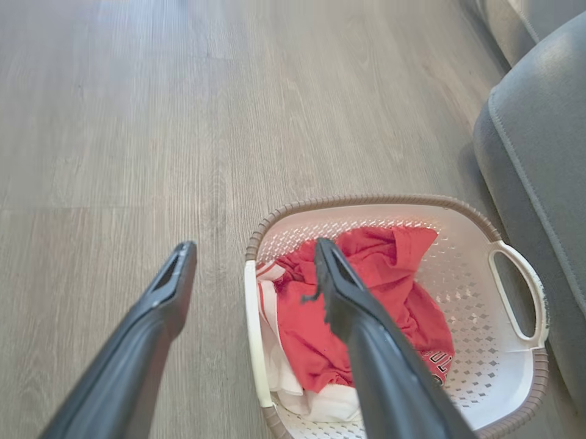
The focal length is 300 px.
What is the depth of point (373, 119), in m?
0.574
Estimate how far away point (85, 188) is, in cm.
42.5
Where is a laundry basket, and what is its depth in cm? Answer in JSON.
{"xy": [497, 377], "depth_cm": 29.9}
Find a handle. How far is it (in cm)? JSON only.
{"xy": [502, 249], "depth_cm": 30.8}
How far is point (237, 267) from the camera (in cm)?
41.2
